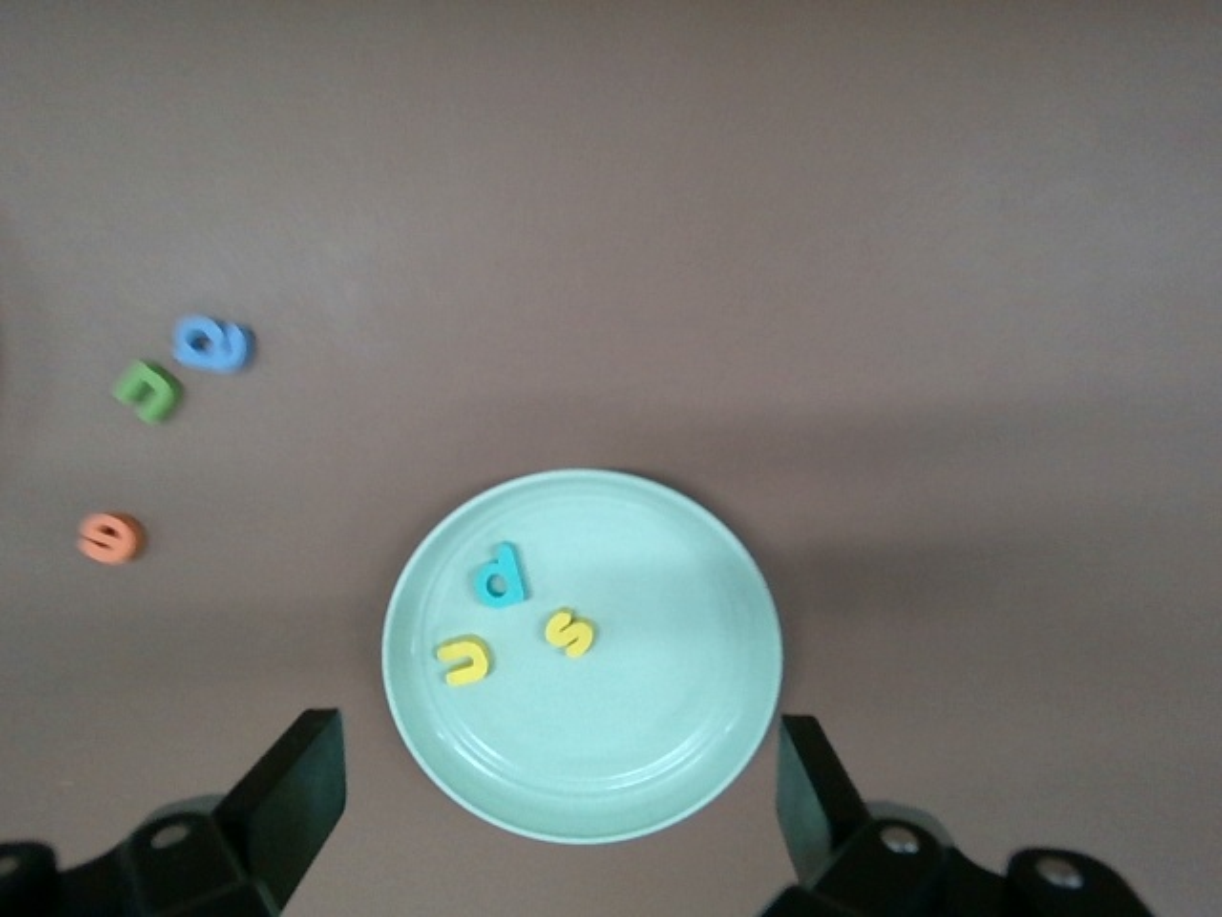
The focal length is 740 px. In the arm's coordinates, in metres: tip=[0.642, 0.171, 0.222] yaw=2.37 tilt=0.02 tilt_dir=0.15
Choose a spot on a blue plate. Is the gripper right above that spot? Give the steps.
Blue plate: pixel (600, 746)
Spot straight below the gripper: (594, 525)
Error right in the image ~ 0.000 m
Error up in the image ~ -0.122 m
Image right, in the arm's axes = (cos(yaw), sin(yaw)) = (cos(2.37), sin(2.37)) = (-0.717, 0.697)
Image up, in the arm's axes = (-sin(yaw), cos(yaw)) = (-0.697, -0.717)
Move = error right * image right + error up * image up = 0.000 * (-0.717, 0.697) + (-0.122) * (-0.697, -0.717) = (0.085, 0.087) m
Target = tip + move = (0.642, 0.171) + (0.085, 0.087) = (0.727, 0.258) m
Length of the move = sqrt(0.085**2 + 0.087**2) = 0.122 m
Lined up (within 0.02 m)? 0.122 >= 0.02, so no
